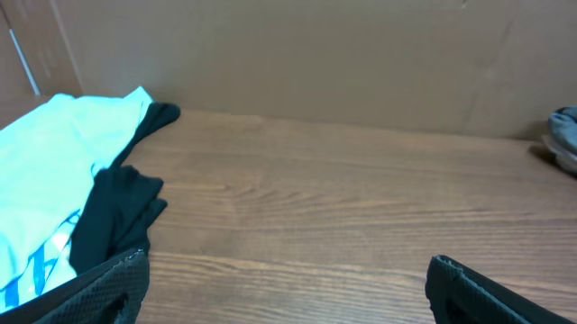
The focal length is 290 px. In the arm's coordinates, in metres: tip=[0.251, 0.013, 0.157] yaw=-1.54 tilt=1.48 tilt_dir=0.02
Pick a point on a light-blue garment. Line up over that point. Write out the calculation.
Light-blue garment: at (63, 143)
Spot straight below the gripper: below the image
Gap right in the image ≈ -0.290 m
Gap up in the image ≈ 0.279 m
Image right, in the arm's axes = (cos(yaw), sin(yaw)) = (cos(-1.54), sin(-1.54)) = (0.031, -1.000)
Image up, in the arm's axes = (-sin(yaw), cos(yaw)) = (1.000, 0.031)
Move = gap right × image right + gap up × image up = -0.290 × (0.031, -1.000) + 0.279 × (1.000, 0.031) = (0.270, 0.299) m
Target = tip + move = (0.251, 0.013) + (0.270, 0.299) = (0.521, 0.312) m
Length of the move = √(0.270² + 0.299²) = 0.403 m
Lined up before moving (within 0.02 m)? 0.403 ≥ 0.02, so no
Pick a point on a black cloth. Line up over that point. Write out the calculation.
Black cloth: at (123, 208)
Spot straight below the gripper: below the image
Gap right in the image ≈ -0.165 m
Gap up in the image ≈ 0.178 m
Image right, in the arm's axes = (cos(yaw), sin(yaw)) = (cos(-1.54), sin(-1.54)) = (0.031, -1.000)
Image up, in the arm's axes = (-sin(yaw), cos(yaw)) = (1.000, 0.031)
Move = gap right × image right + gap up × image up = -0.165 × (0.031, -1.000) + 0.178 × (1.000, 0.031) = (0.173, 0.171) m
Target = tip + move = (0.251, 0.013) + (0.173, 0.171) = (0.424, 0.184) m
Length of the move = √(0.173² + 0.171²) = 0.243 m
Lined up before moving (within 0.02 m)? 0.243 ≥ 0.02, so no
